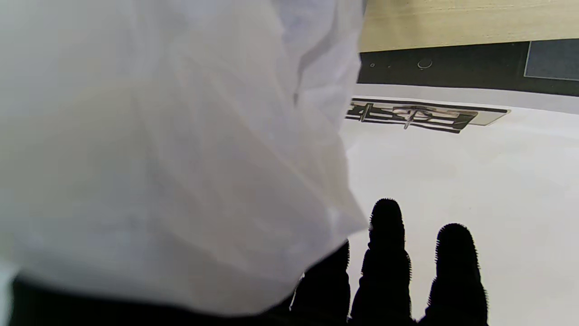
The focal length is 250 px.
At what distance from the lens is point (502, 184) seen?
265 mm

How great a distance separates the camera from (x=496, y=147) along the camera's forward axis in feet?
0.91

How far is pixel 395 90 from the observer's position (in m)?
0.34

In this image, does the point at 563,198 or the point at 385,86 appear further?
the point at 385,86

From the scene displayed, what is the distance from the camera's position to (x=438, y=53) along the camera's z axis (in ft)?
1.11

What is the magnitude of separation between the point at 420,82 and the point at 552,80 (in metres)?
0.14

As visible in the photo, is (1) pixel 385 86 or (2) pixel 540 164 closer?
(2) pixel 540 164

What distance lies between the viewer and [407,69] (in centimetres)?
34.9

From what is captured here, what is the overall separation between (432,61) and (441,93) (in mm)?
54

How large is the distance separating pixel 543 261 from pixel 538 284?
23 millimetres

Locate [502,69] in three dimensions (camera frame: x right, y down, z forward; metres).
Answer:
(0.257, -0.118, 0.298)

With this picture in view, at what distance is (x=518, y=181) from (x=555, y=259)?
7.9 centimetres

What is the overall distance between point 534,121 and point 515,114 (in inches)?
0.73

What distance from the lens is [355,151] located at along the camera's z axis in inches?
13.58

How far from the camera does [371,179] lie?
32.7 cm

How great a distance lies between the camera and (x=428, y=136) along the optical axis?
0.31m

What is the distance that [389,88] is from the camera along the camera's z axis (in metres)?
0.35

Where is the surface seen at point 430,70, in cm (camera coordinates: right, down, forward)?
(18.8, -12.9, 33.5)

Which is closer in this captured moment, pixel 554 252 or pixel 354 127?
pixel 554 252

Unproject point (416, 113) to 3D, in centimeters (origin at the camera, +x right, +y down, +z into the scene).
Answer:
(16.3, -6.9, 32.4)

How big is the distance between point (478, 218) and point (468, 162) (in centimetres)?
6.3
